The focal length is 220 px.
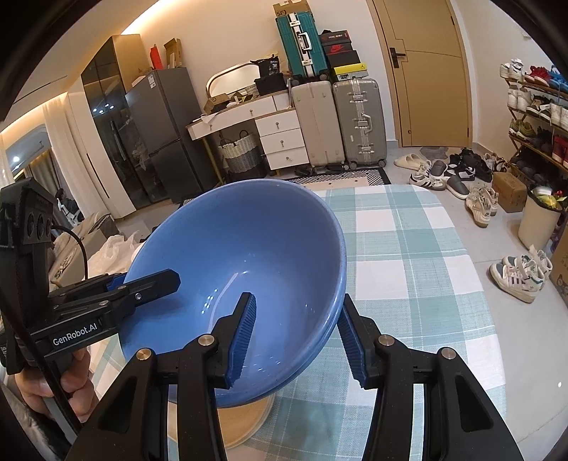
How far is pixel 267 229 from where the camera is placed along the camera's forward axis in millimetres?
191

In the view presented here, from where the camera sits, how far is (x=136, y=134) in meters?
1.92

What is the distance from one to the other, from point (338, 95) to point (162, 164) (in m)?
2.01

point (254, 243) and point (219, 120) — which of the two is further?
point (219, 120)

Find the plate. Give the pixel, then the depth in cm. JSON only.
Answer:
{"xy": [245, 418], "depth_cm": 20.0}

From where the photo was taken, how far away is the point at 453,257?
32.3cm

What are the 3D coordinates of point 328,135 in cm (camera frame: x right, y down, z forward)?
(30.8, -94.8, 171.0)

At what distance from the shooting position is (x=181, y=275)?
0.608 feet

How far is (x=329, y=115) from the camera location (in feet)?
5.19

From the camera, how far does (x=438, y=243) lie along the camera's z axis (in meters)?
0.36

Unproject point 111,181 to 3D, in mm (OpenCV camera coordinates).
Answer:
(-2829, -974, 2377)

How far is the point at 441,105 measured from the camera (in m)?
1.61

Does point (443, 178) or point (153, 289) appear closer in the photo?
point (153, 289)

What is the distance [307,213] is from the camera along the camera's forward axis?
0.16 meters

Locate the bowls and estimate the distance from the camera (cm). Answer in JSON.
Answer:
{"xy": [241, 270], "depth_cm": 20.4}

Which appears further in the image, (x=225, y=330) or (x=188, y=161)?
(x=188, y=161)

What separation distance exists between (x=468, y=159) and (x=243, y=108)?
2.06m

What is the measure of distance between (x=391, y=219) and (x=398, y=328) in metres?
0.26

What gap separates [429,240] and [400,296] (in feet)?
0.50
